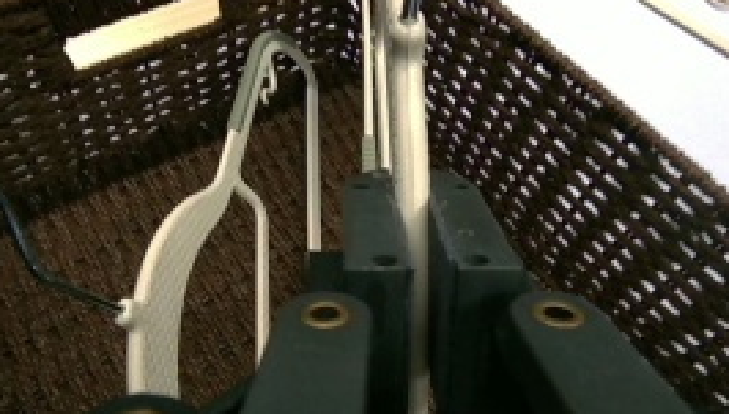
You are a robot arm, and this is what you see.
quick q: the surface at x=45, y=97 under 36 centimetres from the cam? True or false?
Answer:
True
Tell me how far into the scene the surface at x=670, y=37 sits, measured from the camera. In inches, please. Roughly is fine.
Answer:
18
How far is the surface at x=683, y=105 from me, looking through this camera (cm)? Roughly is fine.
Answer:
42
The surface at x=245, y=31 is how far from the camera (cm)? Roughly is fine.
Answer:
33
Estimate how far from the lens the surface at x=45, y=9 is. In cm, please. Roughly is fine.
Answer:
25
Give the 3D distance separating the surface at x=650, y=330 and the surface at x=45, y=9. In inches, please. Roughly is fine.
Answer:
12
